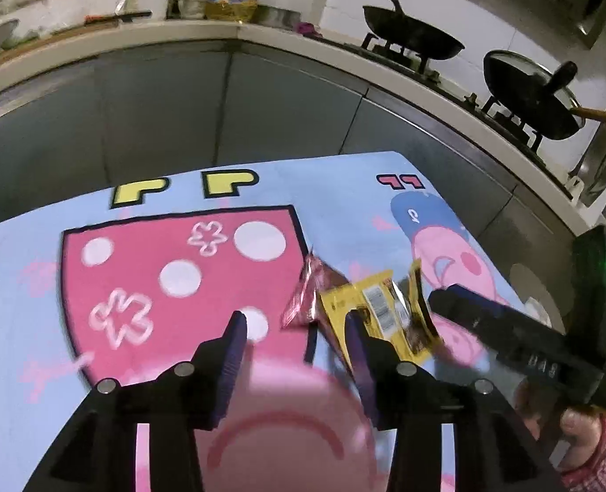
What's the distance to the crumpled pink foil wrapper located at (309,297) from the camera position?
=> 16.3 cm
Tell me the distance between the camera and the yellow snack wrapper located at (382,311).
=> 18.5 cm
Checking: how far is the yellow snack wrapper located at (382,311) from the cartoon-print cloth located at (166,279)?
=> 15.2 cm
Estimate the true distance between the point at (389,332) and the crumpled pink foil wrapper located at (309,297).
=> 6.6 cm
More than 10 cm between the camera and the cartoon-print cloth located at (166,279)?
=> yes
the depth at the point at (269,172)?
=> 27.6 cm
